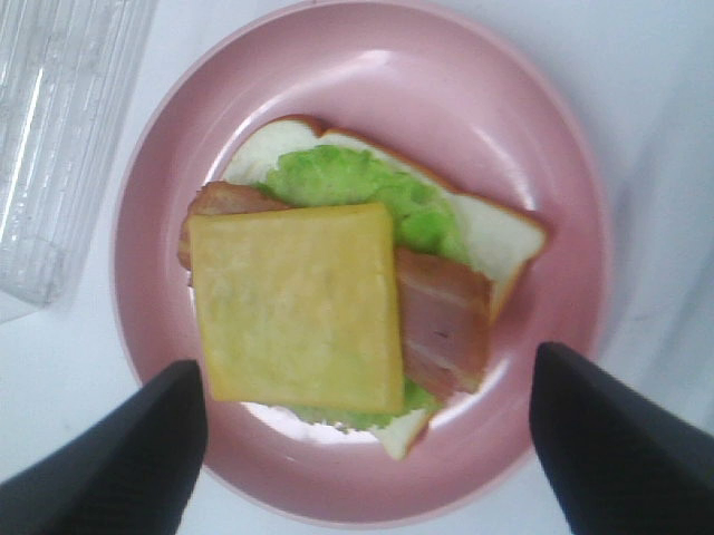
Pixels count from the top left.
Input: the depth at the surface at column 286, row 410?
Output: Around 255 millimetres.
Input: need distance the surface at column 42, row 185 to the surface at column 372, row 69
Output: Around 187 millimetres.
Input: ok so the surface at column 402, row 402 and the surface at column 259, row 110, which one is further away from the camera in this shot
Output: The surface at column 259, row 110.
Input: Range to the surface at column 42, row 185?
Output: Around 296 millimetres.
